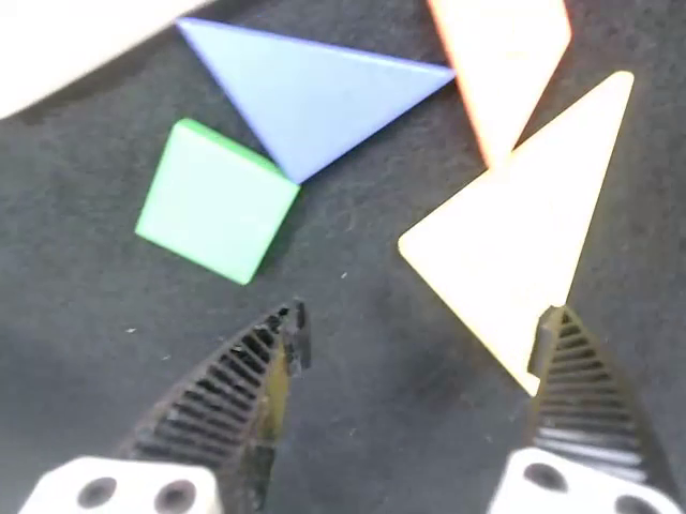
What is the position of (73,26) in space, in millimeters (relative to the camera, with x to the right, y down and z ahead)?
(-66, -56, 122)

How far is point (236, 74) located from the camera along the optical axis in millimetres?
120

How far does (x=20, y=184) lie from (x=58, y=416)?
0.312 ft

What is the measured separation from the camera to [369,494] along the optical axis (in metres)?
0.207

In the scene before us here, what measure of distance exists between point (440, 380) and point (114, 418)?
0.125m

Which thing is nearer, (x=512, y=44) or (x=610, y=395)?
(x=610, y=395)

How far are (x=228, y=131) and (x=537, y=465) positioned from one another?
0.355ft

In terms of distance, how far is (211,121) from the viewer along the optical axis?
134 millimetres

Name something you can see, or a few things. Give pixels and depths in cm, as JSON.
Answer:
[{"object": "yellow triangle", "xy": [515, 226], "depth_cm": 14.6}]

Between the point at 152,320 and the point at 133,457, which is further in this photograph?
the point at 152,320

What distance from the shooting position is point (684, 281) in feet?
0.516

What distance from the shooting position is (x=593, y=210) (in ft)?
0.478

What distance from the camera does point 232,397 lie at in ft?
0.306

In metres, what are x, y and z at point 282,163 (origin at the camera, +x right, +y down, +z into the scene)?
(-0.015, -0.023, 0.130)

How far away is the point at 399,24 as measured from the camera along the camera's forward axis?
0.122 metres

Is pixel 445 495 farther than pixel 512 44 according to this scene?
Yes

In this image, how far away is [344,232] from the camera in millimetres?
149

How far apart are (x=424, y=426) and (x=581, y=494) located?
0.409 feet
